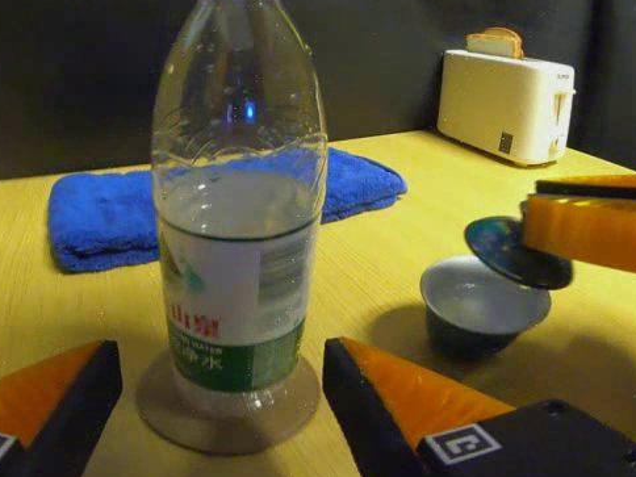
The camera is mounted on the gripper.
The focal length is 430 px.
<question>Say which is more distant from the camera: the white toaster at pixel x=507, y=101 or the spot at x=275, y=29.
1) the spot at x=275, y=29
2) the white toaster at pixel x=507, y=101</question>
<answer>2</answer>
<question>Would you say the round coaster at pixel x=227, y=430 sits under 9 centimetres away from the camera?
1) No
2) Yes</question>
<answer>1</answer>
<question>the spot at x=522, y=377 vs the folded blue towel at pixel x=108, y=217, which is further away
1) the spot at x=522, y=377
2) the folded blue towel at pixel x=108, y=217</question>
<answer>2</answer>
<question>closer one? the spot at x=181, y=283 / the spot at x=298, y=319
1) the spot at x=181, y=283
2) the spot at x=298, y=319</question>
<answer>1</answer>
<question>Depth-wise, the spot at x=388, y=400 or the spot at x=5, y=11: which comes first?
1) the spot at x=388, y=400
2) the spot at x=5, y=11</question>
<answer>1</answer>
